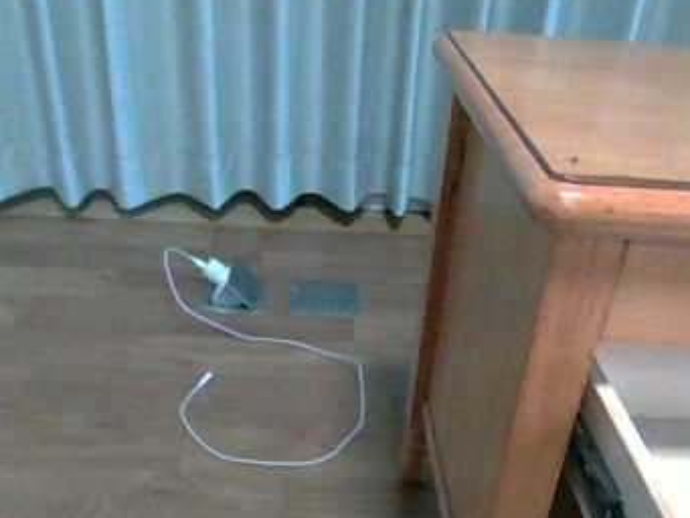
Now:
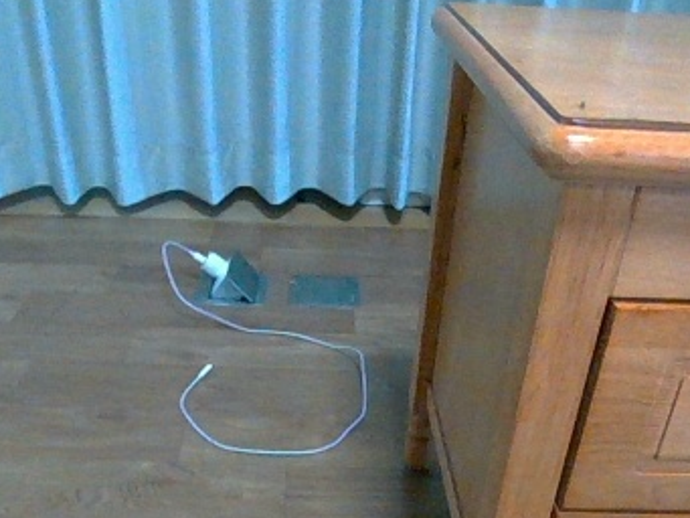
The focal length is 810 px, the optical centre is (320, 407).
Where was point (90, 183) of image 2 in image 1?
[92, 185]
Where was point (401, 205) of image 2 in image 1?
[402, 211]
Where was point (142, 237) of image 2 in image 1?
[144, 241]
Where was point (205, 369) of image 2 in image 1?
[205, 377]
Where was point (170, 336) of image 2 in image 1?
[171, 343]
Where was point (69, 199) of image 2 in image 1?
[71, 201]
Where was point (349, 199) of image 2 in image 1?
[349, 205]
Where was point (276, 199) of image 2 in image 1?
[277, 204]
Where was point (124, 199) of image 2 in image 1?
[126, 202]
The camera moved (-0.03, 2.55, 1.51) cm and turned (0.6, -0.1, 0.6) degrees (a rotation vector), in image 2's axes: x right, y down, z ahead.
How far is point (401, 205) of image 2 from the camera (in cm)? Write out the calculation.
Same point in image 1: (402, 211)
Lens distortion: small
With the camera's turn undone = (402, 211) rotated by (-0.6, 0.1, -0.6) degrees = (401, 219)
Shift in y = 219 - 205 = 14 px
Pixels from centre = 219 - 407 = -188 px
Depth = (focal length * move down - pixels from centre * move ahead) / shift = (810 * 2.55 - (-188) * 1.51) / 14 = (2065.5 - (-283.88)) / 14 = 2349.38 / 14 = 167.8 cm
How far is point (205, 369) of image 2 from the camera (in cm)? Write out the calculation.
Same point in image 1: (205, 377)
Lens distortion: small
With the camera's turn undone = (205, 377) rotated by (-0.6, 0.1, -0.6) degrees = (206, 387)
Shift in y = 387 - 369 = 18 px
Pixels from centre = 387 - 407 = -20 px
Depth = (focal length * move down - pixels from centre * move ahead) / shift = (810 * 2.55 - (-20) * 1.51) / 18 = (2065.5 - (-30.2)) / 18 = 2095.7 / 18 = 116.4 cm
